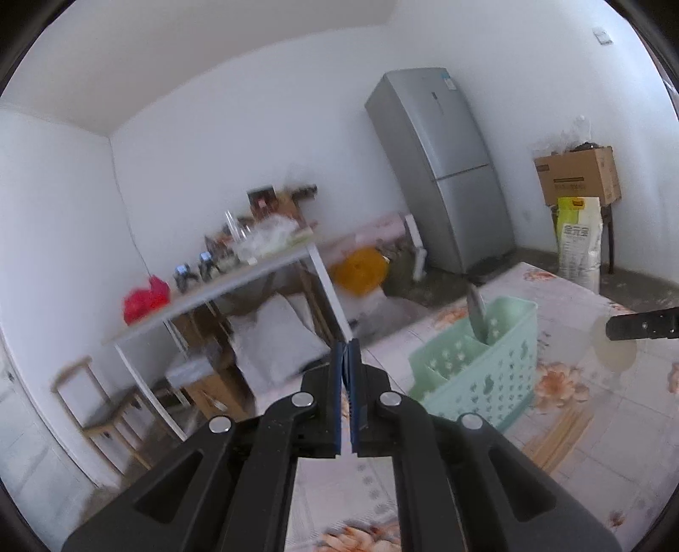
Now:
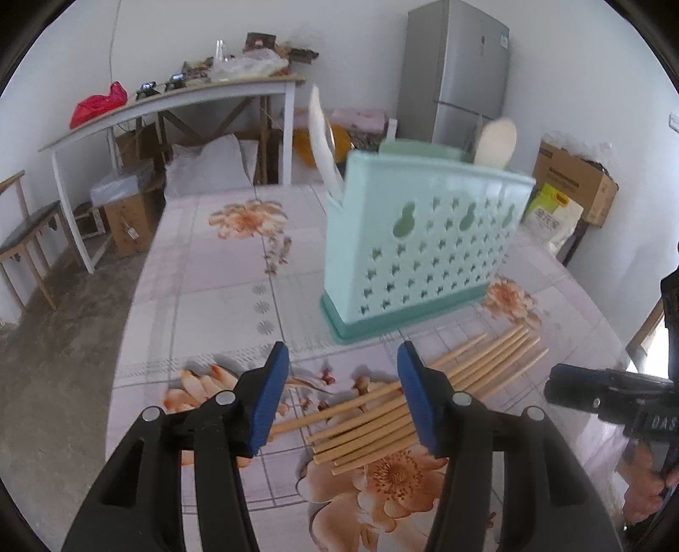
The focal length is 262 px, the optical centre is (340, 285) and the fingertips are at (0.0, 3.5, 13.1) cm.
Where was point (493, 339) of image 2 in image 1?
[545, 434]
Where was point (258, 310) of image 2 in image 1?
[365, 482]
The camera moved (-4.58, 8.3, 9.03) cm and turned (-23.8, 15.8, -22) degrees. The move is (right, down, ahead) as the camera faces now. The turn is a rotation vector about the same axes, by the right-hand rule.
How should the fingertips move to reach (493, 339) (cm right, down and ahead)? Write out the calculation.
In image 1: (545, 434)
Lens distortion: too large to triangulate
Depth by eye ≈ 22.6 cm
Right of the camera ≈ 15.4 cm
Down from the camera ≈ 5.4 cm
Offset = (right, down, depth) - fingertips = (15.4, 5.4, 22.6) - (0.0, 3.5, 13.1) = (15.4, 1.9, 9.5) cm
Would closing now pinch that exact spot? no
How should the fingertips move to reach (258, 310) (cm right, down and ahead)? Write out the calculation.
In image 1: (365, 482)
Lens distortion: too large to triangulate
Depth by eye ≈ 23.2 cm
Right of the camera ≈ -7.5 cm
Down from the camera ≈ 2.3 cm
Offset = (right, down, depth) - fingertips = (-7.5, 2.3, 23.2) - (0.0, 3.5, 13.1) = (-7.5, -1.2, 10.1) cm
Would closing now pinch that exact spot? no
